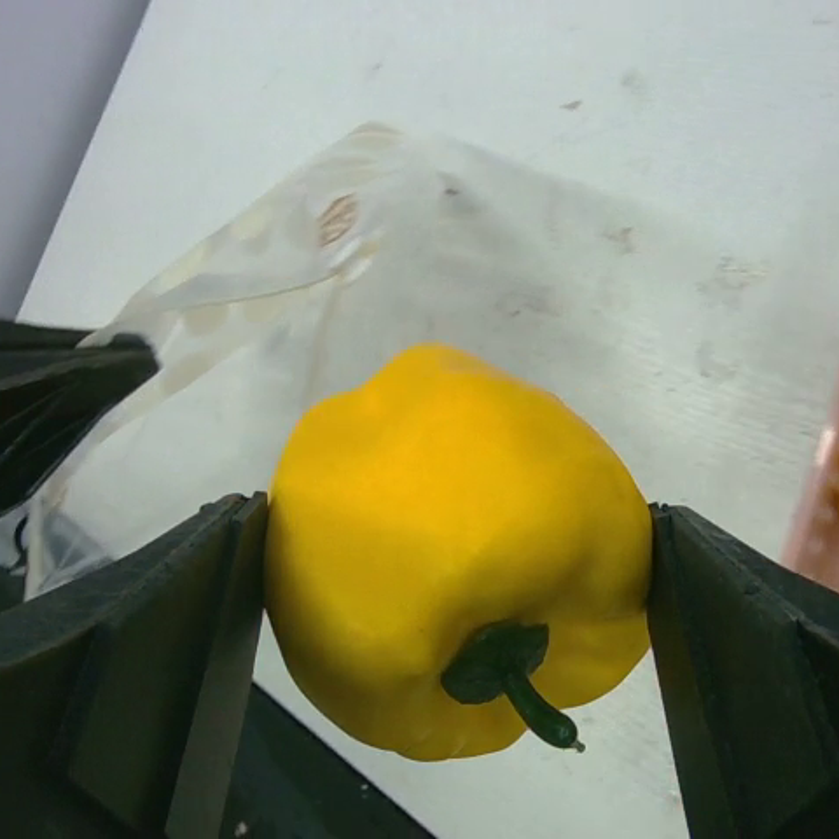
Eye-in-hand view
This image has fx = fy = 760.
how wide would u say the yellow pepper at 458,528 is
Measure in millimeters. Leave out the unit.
67
